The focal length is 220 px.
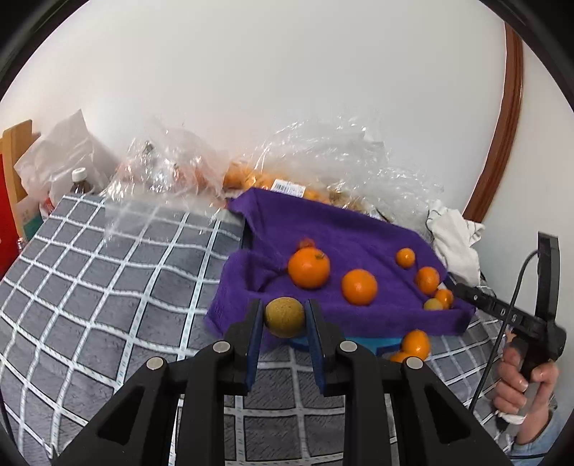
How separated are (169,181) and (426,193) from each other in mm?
504

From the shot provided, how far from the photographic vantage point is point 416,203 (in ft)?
1.48

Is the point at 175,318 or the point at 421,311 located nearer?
the point at 175,318

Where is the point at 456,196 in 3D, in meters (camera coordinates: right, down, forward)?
(0.555, -0.168, 0.533)

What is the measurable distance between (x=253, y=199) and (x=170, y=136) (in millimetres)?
180

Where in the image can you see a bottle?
[80, 179]

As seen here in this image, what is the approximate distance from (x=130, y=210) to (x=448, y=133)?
28.68 inches

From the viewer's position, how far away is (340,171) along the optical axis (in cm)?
42.9

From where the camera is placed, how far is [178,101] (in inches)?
13.51

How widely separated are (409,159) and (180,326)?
585mm

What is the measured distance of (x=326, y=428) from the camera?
113 millimetres

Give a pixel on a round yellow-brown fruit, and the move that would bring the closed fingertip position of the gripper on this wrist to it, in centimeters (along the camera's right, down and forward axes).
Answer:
(284, 317), offset (0.1, -0.1, -2.4)

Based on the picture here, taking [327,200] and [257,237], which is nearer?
[257,237]

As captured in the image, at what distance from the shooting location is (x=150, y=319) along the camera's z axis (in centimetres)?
14.4

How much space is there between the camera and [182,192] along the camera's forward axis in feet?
0.88

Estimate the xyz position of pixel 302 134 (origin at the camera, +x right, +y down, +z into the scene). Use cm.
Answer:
(3.7, -22.4, 38.8)

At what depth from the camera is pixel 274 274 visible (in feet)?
0.72

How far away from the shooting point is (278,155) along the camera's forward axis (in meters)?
0.39

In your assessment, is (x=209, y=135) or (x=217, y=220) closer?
(x=217, y=220)
